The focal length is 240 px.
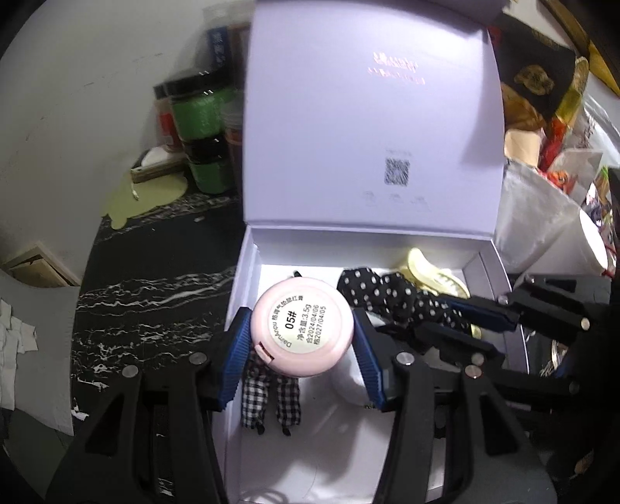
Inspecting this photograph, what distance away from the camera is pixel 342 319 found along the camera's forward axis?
105 mm

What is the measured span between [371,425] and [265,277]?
15.8cm

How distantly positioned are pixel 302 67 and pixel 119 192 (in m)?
0.34

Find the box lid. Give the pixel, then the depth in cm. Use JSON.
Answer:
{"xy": [368, 116], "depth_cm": 14.6}

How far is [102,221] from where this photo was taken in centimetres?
27.1

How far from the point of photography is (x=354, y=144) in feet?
0.51

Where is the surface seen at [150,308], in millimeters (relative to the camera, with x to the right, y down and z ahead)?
(-152, 60, 198)

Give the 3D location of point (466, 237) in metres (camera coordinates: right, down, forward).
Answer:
(0.145, -0.009, 0.175)

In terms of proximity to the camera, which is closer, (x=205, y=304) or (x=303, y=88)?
(x=303, y=88)

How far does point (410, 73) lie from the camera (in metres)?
0.13

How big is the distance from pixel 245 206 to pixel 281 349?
0.375 ft

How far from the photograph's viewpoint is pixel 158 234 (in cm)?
25.3

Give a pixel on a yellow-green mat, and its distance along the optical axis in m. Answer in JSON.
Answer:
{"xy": [147, 197], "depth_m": 0.290}

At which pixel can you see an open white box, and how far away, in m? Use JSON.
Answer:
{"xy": [248, 271], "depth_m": 0.178}

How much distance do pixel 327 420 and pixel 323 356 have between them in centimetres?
9.5

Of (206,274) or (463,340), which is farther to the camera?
(206,274)

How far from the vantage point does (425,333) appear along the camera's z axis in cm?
12.0

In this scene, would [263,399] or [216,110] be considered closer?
[263,399]

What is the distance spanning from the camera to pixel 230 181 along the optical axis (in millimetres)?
275

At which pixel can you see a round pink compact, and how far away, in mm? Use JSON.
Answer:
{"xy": [303, 328], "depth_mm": 102}

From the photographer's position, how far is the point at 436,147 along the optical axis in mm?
149
